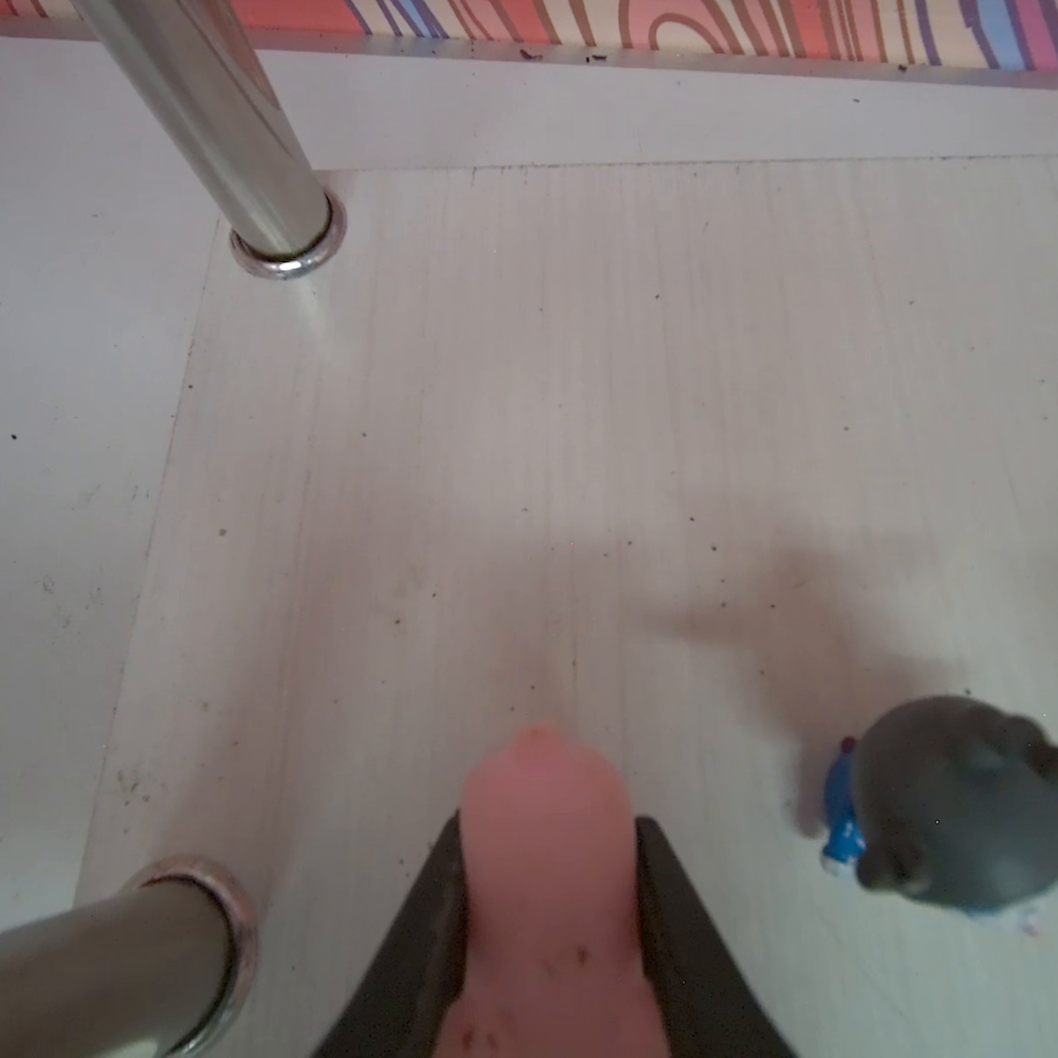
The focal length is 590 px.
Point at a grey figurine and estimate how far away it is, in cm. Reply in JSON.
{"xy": [972, 807], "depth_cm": 7.9}
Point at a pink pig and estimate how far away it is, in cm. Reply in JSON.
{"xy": [546, 877], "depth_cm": 8.2}
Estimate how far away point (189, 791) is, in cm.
11.7
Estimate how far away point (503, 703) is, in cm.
12.2
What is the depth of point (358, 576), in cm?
13.1
